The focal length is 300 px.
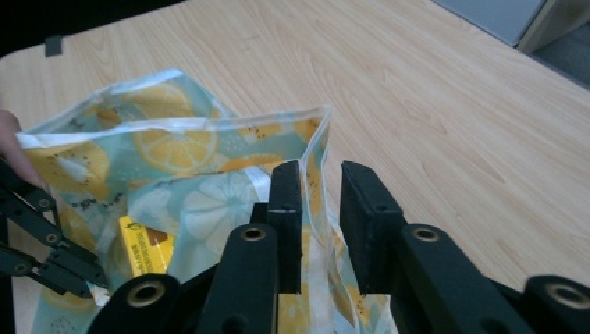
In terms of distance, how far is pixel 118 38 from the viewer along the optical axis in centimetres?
43.0

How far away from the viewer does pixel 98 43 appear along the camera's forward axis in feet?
1.390

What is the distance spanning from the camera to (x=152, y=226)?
152 millimetres

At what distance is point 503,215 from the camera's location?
265 millimetres

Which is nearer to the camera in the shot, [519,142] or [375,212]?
[375,212]

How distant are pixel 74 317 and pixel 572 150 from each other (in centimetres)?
46.2

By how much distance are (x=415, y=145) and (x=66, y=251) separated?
303 millimetres

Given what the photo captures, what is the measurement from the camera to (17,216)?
0.589 ft

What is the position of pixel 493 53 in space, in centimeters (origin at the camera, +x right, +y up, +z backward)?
(26.1, 14.8, -39.4)

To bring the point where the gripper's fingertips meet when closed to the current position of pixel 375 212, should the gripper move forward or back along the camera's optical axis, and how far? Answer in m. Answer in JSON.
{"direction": "back", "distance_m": 0.039}

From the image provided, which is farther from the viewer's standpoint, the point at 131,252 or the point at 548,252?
the point at 548,252

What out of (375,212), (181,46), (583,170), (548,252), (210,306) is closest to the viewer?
(210,306)

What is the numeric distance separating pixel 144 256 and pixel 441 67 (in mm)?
388

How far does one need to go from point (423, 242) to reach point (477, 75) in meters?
0.385

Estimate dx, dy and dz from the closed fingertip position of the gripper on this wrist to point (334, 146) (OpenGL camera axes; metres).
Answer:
(0.033, 0.027, -0.200)

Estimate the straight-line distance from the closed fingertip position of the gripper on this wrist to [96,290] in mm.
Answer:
180

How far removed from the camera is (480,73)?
0.373 meters

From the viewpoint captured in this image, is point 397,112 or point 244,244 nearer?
point 244,244

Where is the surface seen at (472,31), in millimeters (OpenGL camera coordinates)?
(250, 191, -422)

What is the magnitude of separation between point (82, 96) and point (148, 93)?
214 mm

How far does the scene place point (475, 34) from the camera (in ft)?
1.376

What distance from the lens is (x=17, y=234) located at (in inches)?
10.29

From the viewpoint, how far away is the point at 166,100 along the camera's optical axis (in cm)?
21.8

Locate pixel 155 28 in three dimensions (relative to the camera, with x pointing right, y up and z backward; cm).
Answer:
(-20.5, 20.3, -44.2)

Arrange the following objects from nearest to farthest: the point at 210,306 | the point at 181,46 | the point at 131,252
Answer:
the point at 210,306
the point at 131,252
the point at 181,46

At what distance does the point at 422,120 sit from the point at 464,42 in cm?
16.9

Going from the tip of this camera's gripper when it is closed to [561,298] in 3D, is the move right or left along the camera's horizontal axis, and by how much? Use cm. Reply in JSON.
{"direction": "right", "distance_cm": 3.8}
